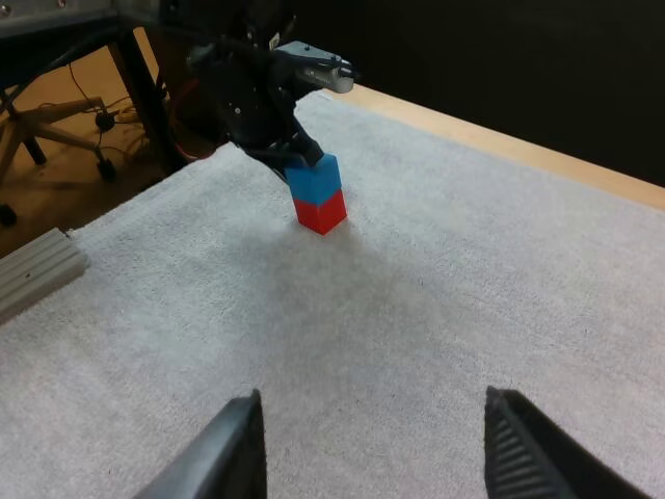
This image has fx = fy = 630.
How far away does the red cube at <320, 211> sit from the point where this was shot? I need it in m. ~0.657 m.
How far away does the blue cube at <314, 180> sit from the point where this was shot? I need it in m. ~0.629 m.
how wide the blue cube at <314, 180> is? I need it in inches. ~2.1 in.
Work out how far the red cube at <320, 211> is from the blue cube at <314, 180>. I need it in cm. ~4.0 cm.
